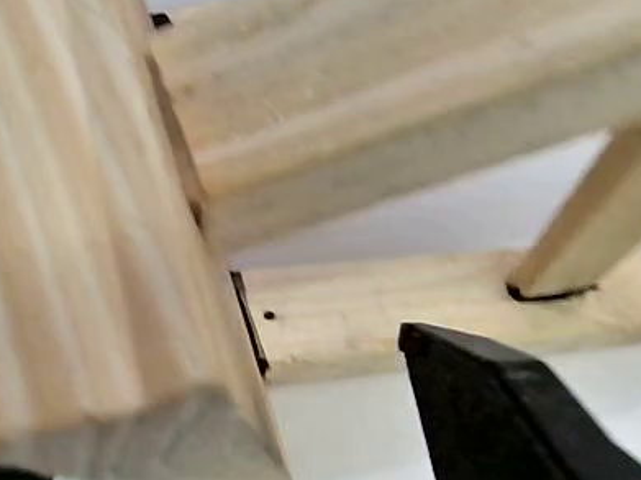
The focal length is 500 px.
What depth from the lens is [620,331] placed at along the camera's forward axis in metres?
0.20

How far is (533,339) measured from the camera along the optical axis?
7.55 inches

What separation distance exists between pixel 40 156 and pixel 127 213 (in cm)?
1.5

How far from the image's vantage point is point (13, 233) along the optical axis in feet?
0.19

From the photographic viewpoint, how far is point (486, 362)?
0.07 m

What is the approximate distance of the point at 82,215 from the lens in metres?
0.06

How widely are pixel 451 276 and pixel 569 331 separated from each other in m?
0.05

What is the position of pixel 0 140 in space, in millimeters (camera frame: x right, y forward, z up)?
(-43, 63, 14)

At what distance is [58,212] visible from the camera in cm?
5.9

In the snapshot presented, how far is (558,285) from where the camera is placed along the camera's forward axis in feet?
0.64

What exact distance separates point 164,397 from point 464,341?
0.05 metres

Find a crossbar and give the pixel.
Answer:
(631, 199)

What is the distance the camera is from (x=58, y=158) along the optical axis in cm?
6.3

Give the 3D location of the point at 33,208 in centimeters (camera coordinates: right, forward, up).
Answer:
(-3.6, 6.0, 0.4)
